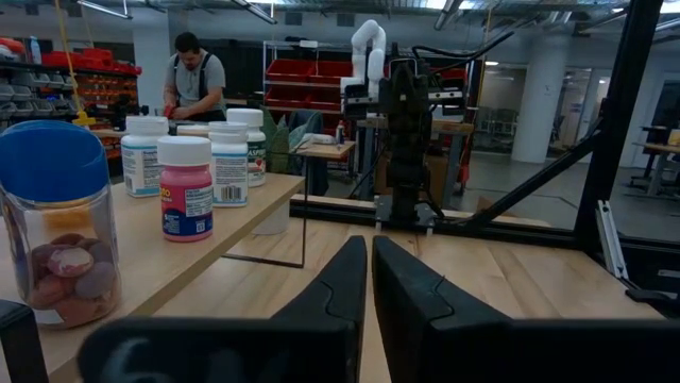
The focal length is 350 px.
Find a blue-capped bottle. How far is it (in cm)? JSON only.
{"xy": [55, 190], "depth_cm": 14.7}
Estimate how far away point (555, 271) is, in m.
0.600
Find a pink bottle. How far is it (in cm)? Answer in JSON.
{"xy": [183, 150], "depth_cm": 25.0}
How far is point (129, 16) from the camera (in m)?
4.590
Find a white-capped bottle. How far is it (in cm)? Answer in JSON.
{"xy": [145, 127], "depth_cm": 35.7}
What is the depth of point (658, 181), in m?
4.694
